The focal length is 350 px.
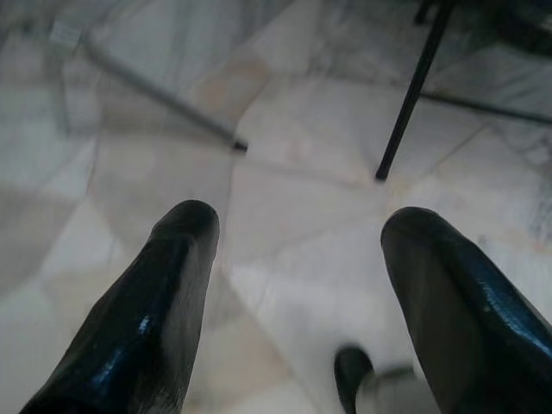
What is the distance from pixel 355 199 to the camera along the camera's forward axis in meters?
0.675

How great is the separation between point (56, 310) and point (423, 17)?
3.368 feet

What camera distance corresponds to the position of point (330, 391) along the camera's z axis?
57.1cm

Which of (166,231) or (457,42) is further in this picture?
(457,42)

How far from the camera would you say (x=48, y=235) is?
2.418ft

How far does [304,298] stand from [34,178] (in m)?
0.667

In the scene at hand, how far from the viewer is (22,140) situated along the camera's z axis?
2.685ft

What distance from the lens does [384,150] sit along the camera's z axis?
0.722 m

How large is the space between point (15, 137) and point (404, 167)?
0.896 meters

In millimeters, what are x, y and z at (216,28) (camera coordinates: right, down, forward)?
(-141, -443, 840)

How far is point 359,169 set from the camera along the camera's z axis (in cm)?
70.3

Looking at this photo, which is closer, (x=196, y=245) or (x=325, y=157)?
(x=196, y=245)

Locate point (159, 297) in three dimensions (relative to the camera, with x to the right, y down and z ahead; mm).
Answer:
(-20, 15, 60)

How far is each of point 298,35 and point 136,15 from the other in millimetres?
420

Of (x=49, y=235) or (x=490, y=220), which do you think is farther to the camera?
(x=49, y=235)

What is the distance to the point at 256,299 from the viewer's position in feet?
2.062

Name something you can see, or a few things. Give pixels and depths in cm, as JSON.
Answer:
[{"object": "marble floor", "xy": [285, 198], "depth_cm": 68.7}]

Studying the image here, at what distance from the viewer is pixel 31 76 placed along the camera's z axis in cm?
86.2
